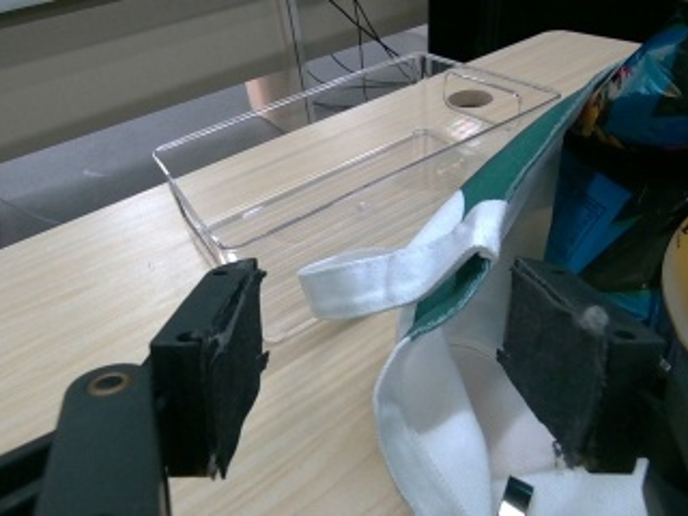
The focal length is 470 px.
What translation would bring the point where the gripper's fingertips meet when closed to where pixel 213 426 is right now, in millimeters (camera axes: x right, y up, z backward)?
(-30, -18, 42)

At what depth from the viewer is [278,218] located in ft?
1.299

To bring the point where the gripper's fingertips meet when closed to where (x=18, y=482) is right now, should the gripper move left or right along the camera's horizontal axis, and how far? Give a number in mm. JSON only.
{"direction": "left", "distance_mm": 52}

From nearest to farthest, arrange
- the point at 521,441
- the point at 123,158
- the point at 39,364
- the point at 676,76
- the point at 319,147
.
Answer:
the point at 676,76 < the point at 521,441 < the point at 39,364 < the point at 319,147 < the point at 123,158

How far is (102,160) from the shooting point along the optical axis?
2.025 m

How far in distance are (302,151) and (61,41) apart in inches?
46.18

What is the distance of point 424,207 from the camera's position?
377 millimetres

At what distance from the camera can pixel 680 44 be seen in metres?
0.125

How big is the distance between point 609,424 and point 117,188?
200.5 cm

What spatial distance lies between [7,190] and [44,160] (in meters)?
0.236

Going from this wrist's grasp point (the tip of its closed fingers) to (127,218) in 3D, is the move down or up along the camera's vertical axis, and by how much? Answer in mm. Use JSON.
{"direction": "up", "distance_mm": 44}

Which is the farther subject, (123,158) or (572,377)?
(123,158)

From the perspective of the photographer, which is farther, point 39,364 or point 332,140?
point 332,140

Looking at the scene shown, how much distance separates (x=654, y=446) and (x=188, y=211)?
0.936ft

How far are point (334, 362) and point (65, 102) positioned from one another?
4.673 ft

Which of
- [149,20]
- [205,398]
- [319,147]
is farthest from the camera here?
[149,20]

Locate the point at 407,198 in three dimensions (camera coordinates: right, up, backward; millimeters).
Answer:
(53, 49, -388)

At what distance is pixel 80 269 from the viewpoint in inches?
14.86

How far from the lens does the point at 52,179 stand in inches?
76.15

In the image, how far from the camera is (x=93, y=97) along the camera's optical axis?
137.6cm

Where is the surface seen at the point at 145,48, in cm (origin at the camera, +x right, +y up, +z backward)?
(-59.0, 62.2, -138.2)

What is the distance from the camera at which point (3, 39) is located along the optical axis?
1199 millimetres

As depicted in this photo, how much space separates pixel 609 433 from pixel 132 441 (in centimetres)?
6.7

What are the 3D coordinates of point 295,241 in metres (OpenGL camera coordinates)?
(-0.038, 0.013, -0.367)

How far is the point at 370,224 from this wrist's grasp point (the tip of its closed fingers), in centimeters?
26.2

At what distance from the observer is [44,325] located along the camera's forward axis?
0.333 metres

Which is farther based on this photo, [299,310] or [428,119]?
[428,119]
